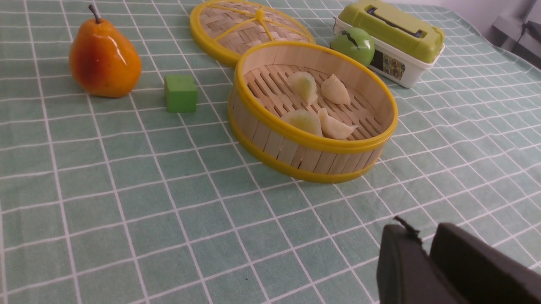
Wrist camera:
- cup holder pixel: not visible
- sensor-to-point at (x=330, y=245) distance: 419 mm
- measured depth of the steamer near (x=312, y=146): 419 mm
